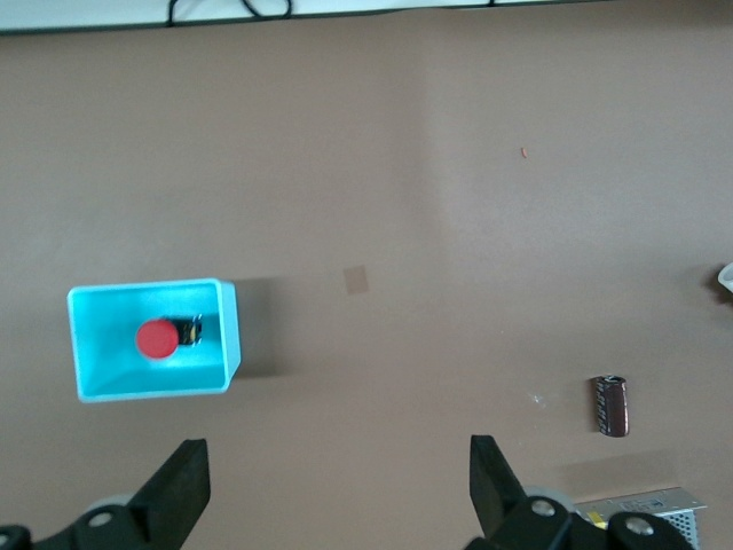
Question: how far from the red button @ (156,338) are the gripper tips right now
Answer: About 0.309 m

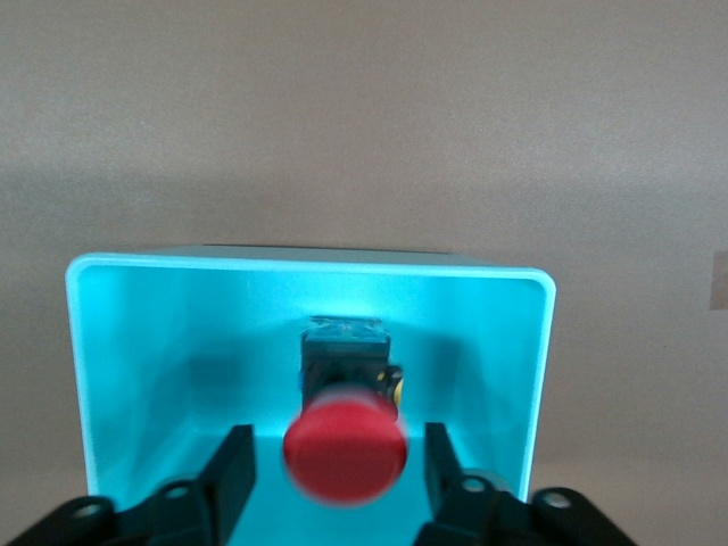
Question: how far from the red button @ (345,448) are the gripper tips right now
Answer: About 0.041 m

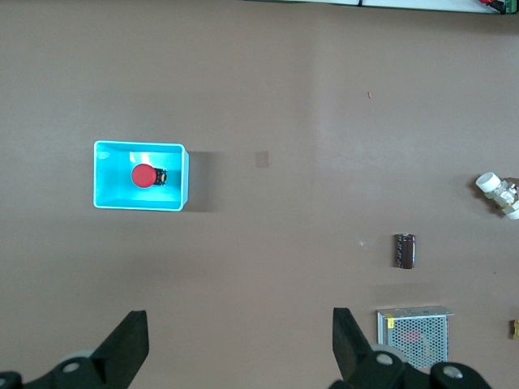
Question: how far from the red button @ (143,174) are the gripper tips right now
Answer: About 0.387 m

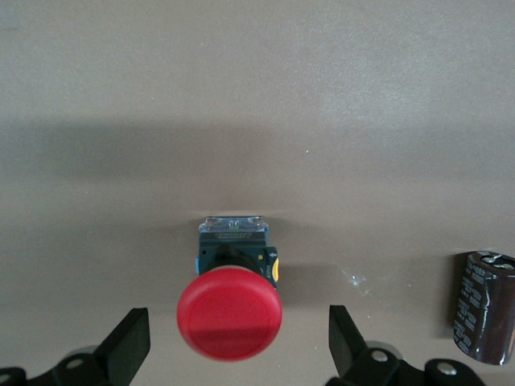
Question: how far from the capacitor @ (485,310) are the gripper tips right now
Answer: About 0.142 m

